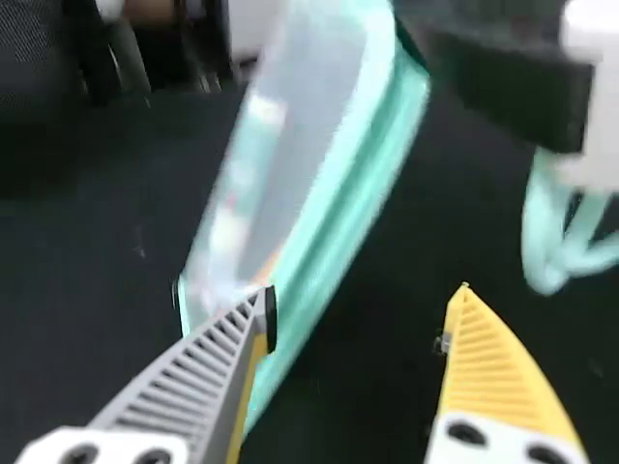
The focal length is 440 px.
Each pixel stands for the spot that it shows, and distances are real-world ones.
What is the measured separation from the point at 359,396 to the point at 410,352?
4.7 cm

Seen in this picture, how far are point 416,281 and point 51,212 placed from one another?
293 millimetres

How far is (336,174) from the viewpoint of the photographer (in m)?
0.15

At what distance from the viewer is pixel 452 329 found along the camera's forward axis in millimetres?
114

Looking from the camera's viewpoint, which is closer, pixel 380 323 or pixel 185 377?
pixel 185 377

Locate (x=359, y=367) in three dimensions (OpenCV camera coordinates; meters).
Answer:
(0.038, 0.089, 0.279)

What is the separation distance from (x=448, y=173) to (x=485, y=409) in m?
0.35

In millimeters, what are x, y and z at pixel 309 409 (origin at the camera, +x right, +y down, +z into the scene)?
(6, 108, 260)

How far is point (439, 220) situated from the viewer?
36.8 centimetres

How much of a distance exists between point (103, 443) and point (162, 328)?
0.23 metres

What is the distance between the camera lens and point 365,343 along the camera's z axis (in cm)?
29.0

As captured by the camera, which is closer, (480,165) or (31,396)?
(31,396)

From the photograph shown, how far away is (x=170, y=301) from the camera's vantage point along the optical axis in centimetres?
30.6

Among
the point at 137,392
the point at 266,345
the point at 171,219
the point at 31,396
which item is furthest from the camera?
the point at 171,219

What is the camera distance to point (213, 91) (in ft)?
1.58

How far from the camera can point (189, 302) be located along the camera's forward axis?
28.5cm

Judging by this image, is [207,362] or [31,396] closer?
[207,362]

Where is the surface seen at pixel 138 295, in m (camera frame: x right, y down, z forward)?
(-0.112, 0.048, 0.308)

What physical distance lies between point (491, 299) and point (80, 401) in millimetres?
278

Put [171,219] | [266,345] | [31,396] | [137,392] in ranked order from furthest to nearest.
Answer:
[171,219] → [31,396] → [266,345] → [137,392]

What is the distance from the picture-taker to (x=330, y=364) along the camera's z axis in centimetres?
28.0

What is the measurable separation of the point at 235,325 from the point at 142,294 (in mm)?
209

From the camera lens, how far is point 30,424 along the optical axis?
248 millimetres
